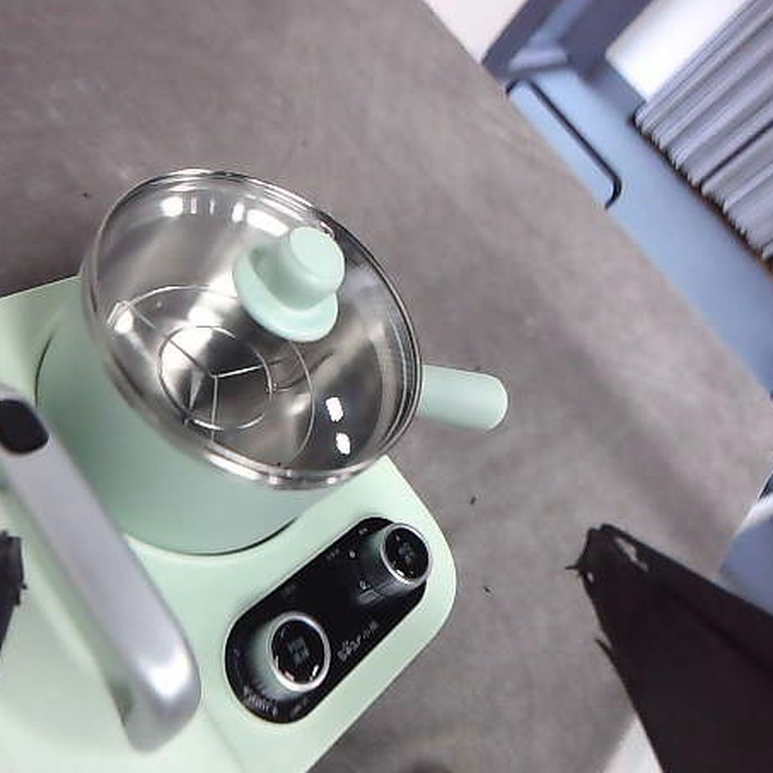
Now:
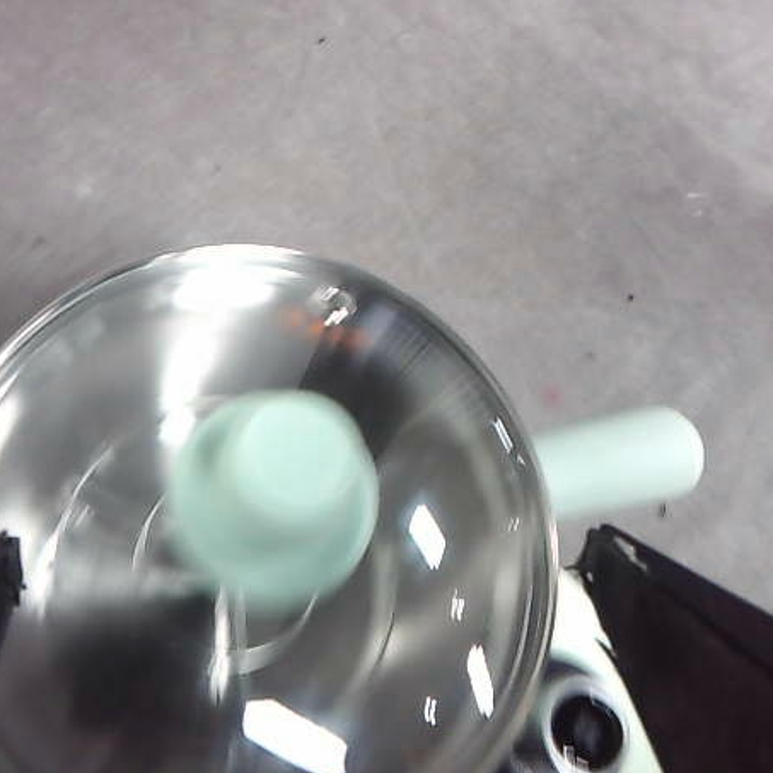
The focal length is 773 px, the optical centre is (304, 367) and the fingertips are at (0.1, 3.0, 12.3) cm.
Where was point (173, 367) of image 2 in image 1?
[217, 251]
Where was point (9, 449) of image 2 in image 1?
[128, 243]
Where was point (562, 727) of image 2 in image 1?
[391, 546]
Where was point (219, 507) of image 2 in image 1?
[263, 278]
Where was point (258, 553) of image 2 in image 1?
[280, 305]
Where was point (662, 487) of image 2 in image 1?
[481, 416]
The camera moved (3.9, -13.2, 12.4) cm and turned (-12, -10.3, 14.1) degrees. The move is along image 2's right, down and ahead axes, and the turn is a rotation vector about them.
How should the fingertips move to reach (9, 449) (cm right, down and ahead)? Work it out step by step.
In image 1: (128, 243)
Lens distortion: small
With the camera's turn undone = (128, 243) rotated by (12, 10.3, -14.1) degrees = (218, 108)
Parallax in y = 108 - 449 = -341 px
Pixels from centre = 108 - 367 = -259 px
Depth = (focal length * move down - pixels from centre * move ahead) / parallax = (773 * (-13.2) - (-259) * 12.4) / (-341) = (-10203.6 - (-3211.6)) / (-341) = -6992 / (-341) = 20.5 cm
Right of the camera = (x - centre x) * depth / focal length = (9 - 304) * 20.5 / 773 = -7.8 cm
Down from the camera = (y - centre y) * depth / focal length = (449 - 367) * 20.5 / 773 = 2.2 cm
Offset = (right, down, depth) - fingertips = (-7.8, 2.2, 20.5) - (0.1, 3.0, 12.3) = (-7.9, -0.8, 8.2) cm
Between the fingers? no
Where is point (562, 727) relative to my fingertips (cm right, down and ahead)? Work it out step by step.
In image 1: (391, 546)
Lens distortion: small
With the camera's turn undone = (391, 546) rotated by (12, 10.3, -14.1) degrees = (554, 342)
Parallax in y = 342 - 727 = -385 px
Pixels from centre = 342 - 367 = -25 px
Depth = (focal length * move down - pixels from centre * move ahead) / parallax = (773 * (-13.2) - (-25) * 12.4) / (-385) = (-10203.6 - (-310)) / (-385) = -9893.6 / (-385) = 25.7 cm
Right of the camera = (x - centre x) * depth / focal length = (562 - 304) * 25.7 / 773 = 8.6 cm
Down from the camera = (y - centre y) * depth / focal length = (727 - 367) * 25.7 / 773 = 12.0 cm
Offset = (right, down, depth) - fingertips = (8.6, 12.0, 25.7) - (0.1, 3.0, 12.3) = (8.5, 9.0, 13.4) cm
Between the fingers? no
